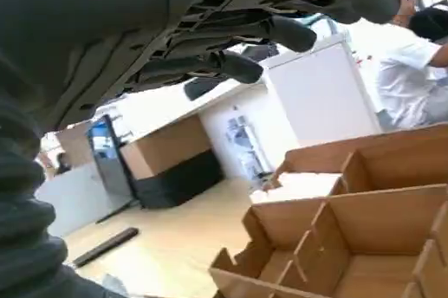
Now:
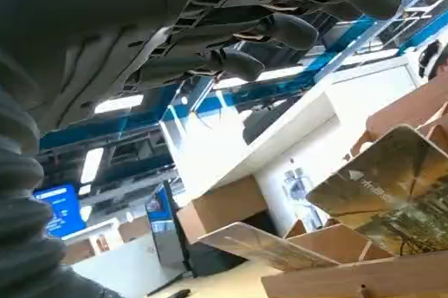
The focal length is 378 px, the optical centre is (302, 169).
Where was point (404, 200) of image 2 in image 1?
out of view
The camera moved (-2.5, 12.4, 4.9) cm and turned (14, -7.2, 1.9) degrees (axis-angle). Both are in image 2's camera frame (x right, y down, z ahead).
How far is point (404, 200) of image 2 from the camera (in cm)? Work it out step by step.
Same point in image 1: out of view, so can't triangulate
Depth by eye ≈ 12.1 cm
